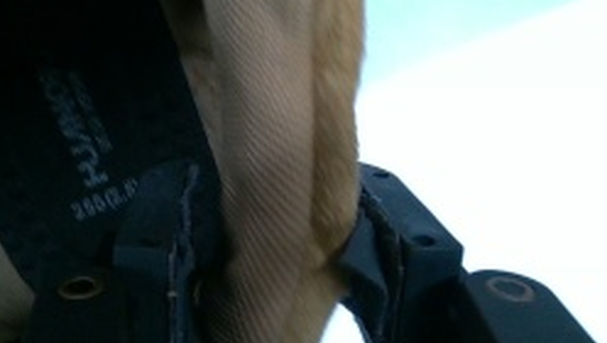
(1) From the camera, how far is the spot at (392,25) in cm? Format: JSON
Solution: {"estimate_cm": 22.5}
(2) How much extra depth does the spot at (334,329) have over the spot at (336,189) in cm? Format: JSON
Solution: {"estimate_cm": 15.4}
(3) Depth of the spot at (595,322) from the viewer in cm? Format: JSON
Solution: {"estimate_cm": 28.7}
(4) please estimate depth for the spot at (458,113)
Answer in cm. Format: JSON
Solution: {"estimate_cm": 24.1}
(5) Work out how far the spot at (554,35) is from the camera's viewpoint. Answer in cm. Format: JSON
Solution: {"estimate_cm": 24.9}
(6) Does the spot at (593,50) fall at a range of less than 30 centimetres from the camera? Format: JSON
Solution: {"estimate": true}
